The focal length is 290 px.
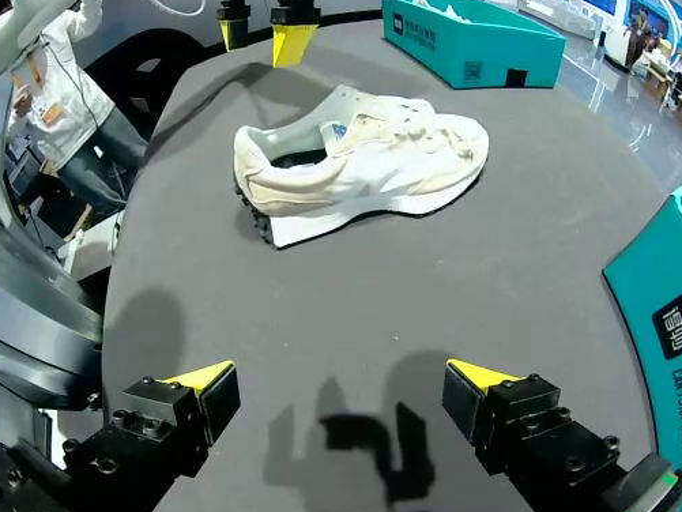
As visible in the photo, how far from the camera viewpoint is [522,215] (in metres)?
0.29

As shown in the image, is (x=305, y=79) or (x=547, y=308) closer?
(x=547, y=308)

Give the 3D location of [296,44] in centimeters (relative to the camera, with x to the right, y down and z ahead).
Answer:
(-3.2, -15.0, 16.3)

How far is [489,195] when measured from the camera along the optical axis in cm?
30.7

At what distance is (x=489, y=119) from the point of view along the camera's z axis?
38.7cm

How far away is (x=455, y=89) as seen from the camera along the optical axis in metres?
0.44

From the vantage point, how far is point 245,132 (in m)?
0.23

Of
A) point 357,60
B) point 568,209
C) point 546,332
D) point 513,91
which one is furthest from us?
point 357,60

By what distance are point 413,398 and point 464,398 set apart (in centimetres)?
14.1

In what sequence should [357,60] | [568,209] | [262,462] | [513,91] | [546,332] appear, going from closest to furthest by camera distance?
1. [262,462]
2. [546,332]
3. [568,209]
4. [513,91]
5. [357,60]

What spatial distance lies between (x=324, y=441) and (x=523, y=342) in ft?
0.65

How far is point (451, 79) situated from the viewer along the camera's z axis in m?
0.43

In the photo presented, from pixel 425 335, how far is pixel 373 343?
1.81 inches

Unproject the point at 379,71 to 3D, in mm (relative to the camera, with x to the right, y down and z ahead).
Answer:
(78, -379, 503)

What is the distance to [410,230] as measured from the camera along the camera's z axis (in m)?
0.29

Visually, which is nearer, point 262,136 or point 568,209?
point 262,136

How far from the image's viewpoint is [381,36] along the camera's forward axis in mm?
649

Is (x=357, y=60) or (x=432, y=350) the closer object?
(x=432, y=350)

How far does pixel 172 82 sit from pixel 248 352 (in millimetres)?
2605

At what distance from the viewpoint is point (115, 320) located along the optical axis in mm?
283

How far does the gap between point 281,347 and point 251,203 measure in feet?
0.50

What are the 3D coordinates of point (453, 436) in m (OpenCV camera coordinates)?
(0.093, 0.147, 0.189)

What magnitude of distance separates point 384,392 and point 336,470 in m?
0.08
